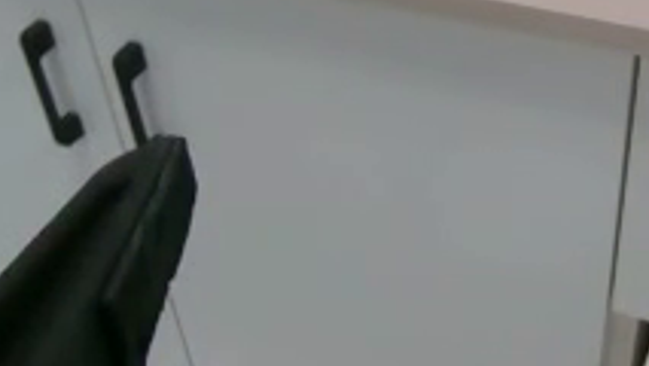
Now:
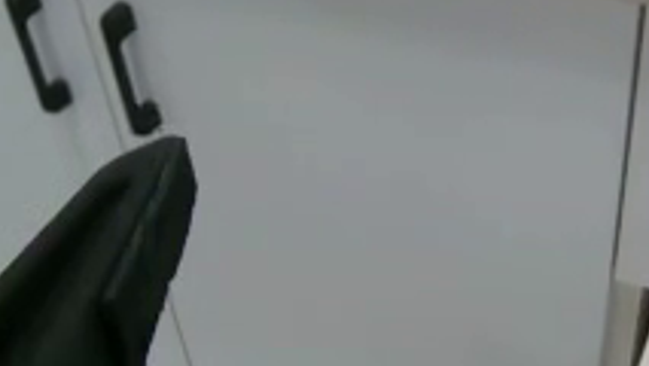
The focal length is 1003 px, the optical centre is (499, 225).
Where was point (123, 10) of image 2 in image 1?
[134, 50]
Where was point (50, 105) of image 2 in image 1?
[62, 137]
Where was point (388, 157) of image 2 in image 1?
[391, 193]
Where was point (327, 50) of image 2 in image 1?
[332, 92]
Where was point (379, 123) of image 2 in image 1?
[382, 161]
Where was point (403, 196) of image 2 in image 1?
[406, 230]
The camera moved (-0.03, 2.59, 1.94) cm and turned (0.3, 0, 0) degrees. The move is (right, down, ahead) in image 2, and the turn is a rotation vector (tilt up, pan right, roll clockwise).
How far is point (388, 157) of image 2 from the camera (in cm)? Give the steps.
Same point in image 1: (391, 193)
Lens distortion: small
With the camera's turn undone = (391, 193) rotated by (-0.3, 0, 0) degrees = (391, 198)
Shift in y = 198 − 157 = 41 px
Pixels from centre = 198 − 225 = -27 px
Depth = (focal length × move down − pixels from centre × move ahead) ÷ shift = (1003 × 2.59 − (-27) × 1.94) ÷ 41 = (2597.77 − (-52.38)) ÷ 41 = 2650.15 ÷ 41 = 64.6 cm
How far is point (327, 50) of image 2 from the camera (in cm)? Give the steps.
Same point in image 1: (332, 92)
Lens distortion: small
With the camera's turn undone = (332, 92) rotated by (-0.3, 0, 0) degrees = (332, 97)
Shift in y = 97 − 50 = 47 px
Pixels from centre = 97 − 225 = -128 px
Depth = (focal length × move down − pixels from centre × move ahead) ÷ shift = (1003 × 2.59 − (-128) × 1.94) ÷ 47 = (2597.77 − (-248.32)) ÷ 47 = 2846.09 ÷ 47 = 60.6 cm
